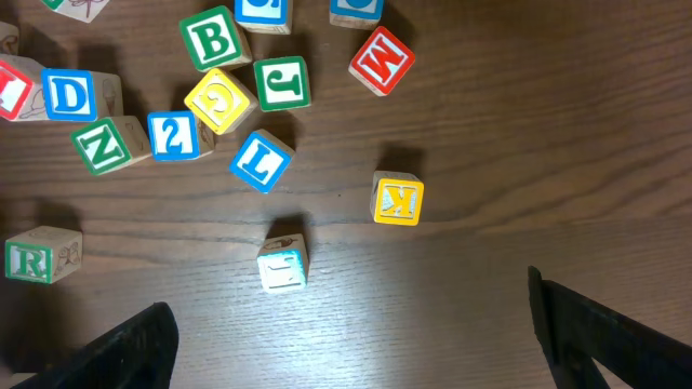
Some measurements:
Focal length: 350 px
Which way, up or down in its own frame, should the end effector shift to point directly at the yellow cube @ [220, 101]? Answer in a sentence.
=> To aim directly at the yellow cube @ [220, 101], the end effector must shift, in its own frame, up.
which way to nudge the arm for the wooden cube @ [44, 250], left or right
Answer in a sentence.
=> Relative to the gripper, the wooden cube @ [44, 250] is on the left.
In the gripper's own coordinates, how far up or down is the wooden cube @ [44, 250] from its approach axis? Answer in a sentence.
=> The up/down move of the end effector in its own frame that lines it up with the wooden cube @ [44, 250] is 0.061 meters down.
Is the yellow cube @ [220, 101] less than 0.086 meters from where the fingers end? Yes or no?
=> no
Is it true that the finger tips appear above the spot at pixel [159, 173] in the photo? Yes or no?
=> No.
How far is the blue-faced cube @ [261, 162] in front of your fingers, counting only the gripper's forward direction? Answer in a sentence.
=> In the gripper's forward direction, the gap from the tips to the blue-faced cube @ [261, 162] measures 0.140 meters.
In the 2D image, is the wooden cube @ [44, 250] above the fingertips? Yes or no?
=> Yes.
